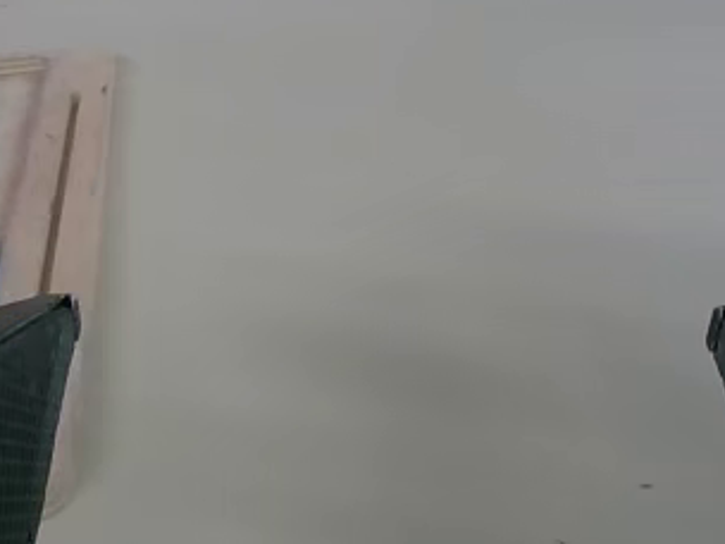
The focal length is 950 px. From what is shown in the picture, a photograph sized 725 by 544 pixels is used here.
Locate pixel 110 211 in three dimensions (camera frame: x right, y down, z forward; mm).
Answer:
(-60, -14, 223)

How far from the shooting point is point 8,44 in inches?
12.20

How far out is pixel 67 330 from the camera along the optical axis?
99mm

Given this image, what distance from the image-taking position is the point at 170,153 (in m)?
0.243

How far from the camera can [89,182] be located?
234 millimetres

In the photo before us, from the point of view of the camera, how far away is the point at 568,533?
14.0cm

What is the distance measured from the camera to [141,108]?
265mm

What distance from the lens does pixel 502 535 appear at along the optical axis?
0.142m

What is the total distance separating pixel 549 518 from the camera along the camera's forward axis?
0.143m

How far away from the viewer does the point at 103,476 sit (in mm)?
157
